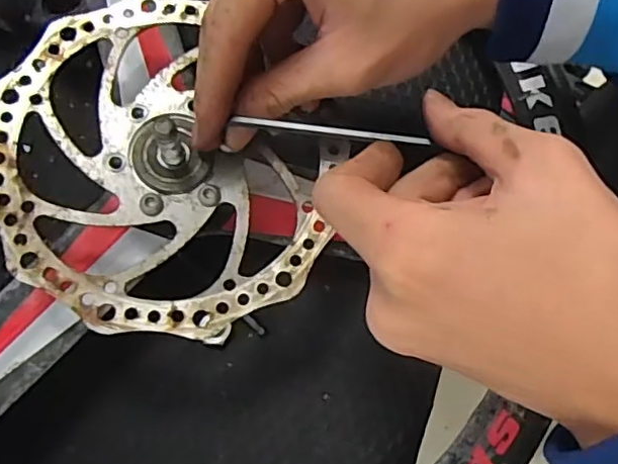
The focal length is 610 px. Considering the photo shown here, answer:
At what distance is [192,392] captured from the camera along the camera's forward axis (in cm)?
30.8

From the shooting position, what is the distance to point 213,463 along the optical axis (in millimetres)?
294

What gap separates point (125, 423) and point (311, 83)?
19.0cm

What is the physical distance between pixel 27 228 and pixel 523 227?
0.192 metres

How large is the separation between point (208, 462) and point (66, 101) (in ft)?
0.711

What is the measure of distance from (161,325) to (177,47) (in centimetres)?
14.4

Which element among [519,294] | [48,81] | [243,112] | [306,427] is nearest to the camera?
[519,294]

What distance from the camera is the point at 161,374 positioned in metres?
0.313

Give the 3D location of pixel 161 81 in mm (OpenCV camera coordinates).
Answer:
(-65, -66, 273)

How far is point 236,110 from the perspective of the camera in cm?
24.2

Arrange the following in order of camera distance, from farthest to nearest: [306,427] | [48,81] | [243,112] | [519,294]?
[306,427]
[48,81]
[243,112]
[519,294]

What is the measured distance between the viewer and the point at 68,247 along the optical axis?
0.941ft

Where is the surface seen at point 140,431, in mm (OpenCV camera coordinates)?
(-83, 98, 304)

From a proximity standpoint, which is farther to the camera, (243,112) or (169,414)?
(169,414)

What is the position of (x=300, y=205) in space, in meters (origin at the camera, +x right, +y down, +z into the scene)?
(-0.003, -0.011, 0.265)

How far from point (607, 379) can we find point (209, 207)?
0.544ft

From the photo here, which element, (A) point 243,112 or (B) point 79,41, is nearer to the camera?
(A) point 243,112

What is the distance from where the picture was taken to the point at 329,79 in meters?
0.232

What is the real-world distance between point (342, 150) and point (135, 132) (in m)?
0.109

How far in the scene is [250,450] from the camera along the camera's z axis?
0.967 ft

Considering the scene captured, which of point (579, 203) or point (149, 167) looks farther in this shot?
point (149, 167)

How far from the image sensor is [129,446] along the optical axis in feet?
0.991

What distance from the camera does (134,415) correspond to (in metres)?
0.307
